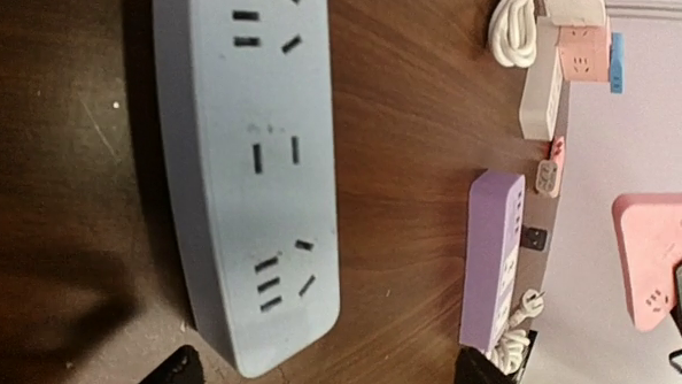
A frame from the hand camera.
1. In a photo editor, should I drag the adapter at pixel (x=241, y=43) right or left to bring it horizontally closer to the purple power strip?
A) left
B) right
B
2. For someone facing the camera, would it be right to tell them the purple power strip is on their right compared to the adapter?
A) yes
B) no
B
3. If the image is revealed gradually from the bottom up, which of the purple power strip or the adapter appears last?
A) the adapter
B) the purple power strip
A
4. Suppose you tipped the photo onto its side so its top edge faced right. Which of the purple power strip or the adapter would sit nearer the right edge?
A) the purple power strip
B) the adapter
B
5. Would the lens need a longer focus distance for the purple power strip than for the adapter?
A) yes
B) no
A
